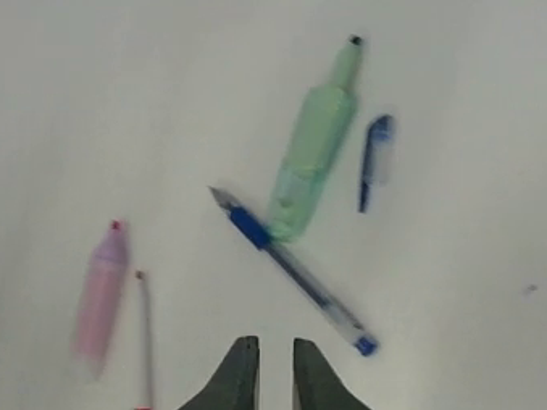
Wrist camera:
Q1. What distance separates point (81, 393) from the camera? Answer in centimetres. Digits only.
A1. 39.4

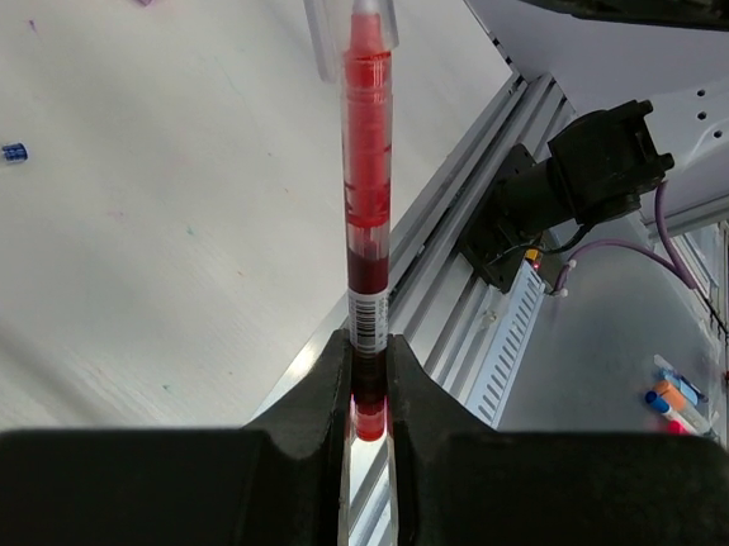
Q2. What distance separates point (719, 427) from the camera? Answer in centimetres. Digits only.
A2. 70.9

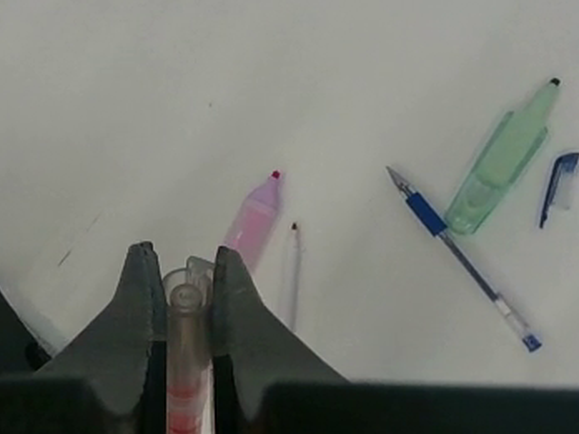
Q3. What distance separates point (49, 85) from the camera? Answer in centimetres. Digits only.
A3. 50.9

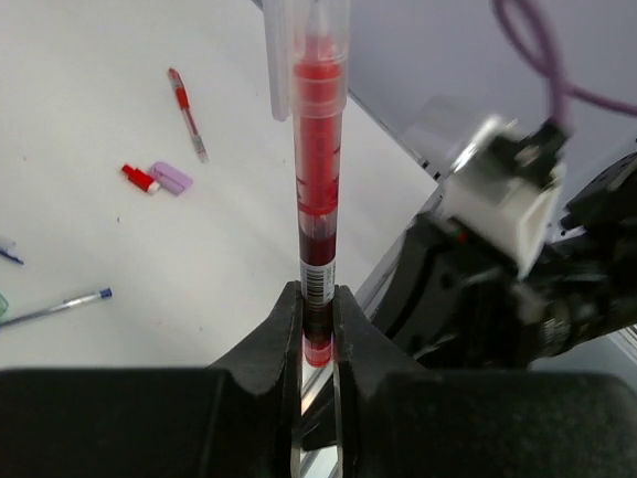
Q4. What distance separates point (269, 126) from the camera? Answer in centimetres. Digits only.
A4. 60.6

